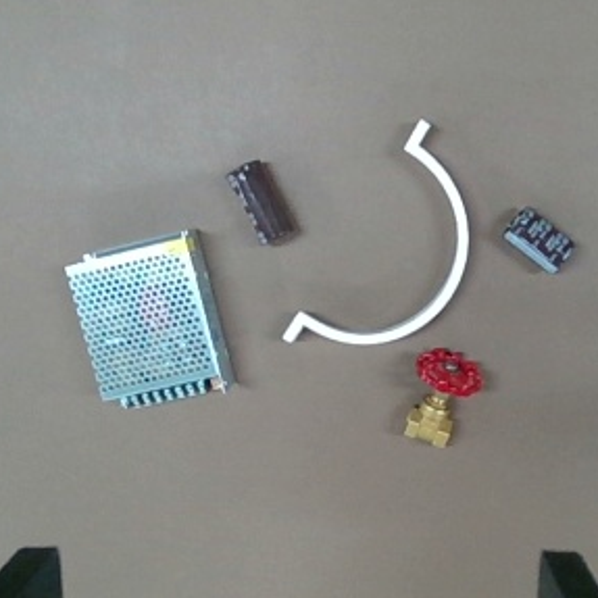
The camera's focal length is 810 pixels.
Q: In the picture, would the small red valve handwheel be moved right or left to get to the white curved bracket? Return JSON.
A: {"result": "left"}
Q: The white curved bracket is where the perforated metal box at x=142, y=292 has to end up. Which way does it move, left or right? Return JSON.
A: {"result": "right"}
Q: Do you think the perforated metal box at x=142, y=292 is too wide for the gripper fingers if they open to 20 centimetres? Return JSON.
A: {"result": false}
